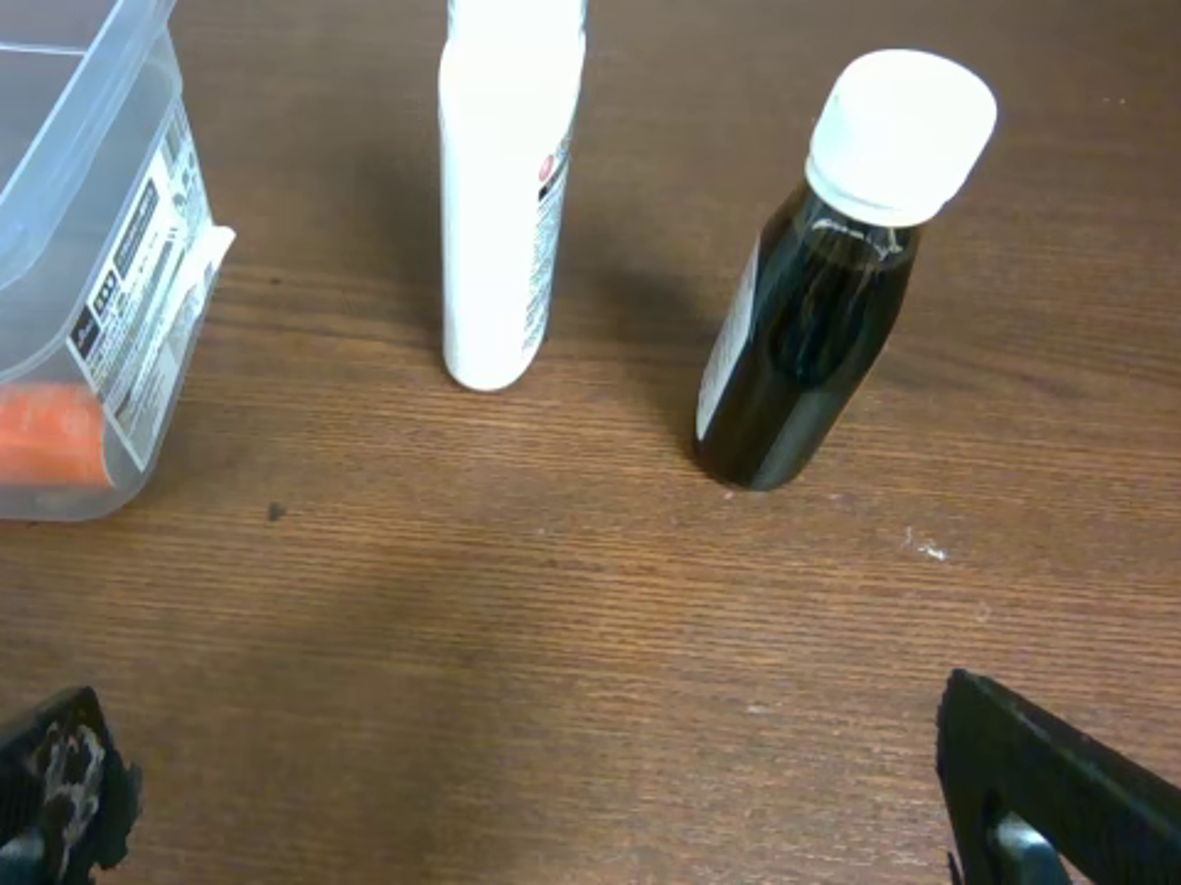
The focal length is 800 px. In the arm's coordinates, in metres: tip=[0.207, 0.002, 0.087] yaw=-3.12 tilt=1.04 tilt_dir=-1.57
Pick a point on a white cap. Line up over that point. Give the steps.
White cap: pixel (906, 121)
Going straight down, the gripper lands at: (474, 854)
Gap right in the image ≈ 0.076 m
Gap up in the image ≈ 0.109 m
Image right, in the arm's axes = (cos(yaw), sin(yaw)) = (cos(-3.12), sin(-3.12)) = (-1.000, -0.022)
Image up, in the arm's axes = (-sin(yaw), cos(yaw)) = (0.022, -1.000)
Move = gap right × image right + gap up × image up = 0.076 × (-1.000, -0.022) + 0.109 × (0.022, -1.000) = (-0.074, -0.111) m
Target = tip + move = (0.207, 0.002) + (-0.074, -0.111) = (0.133, -0.109) m
Distance to move = √((-0.074)² + (-0.111)²) = 0.133 m
Lined up before moving (within 0.02 m)? 0.133 ≥ 0.02, so no
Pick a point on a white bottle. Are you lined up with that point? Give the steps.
White bottle: pixel (503, 220)
Going straight down, the gripper lands at: (474, 854)
Gap right in the image ≈ 0.003 m
Gap up in the image ≈ 0.127 m
Image right, in the arm's axes = (cos(yaw), sin(yaw)) = (cos(-3.12), sin(-3.12)) = (-1.000, -0.022)
Image up, in the arm's axes = (-sin(yaw), cos(yaw)) = (0.022, -1.000)
Move = gap right × image right + gap up × image up = 0.003 × (-1.000, -0.022) + 0.127 × (0.022, -1.000) = (0.000, -0.127) m
Target = tip + move = (0.207, 0.002) + (0.000, -0.127) = (0.207, -0.125) m
Distance to move = √(0.000² + (-0.127)²) = 0.127 m
Lined up (within 0.02 m)? 0.127 ≥ 0.02, so no
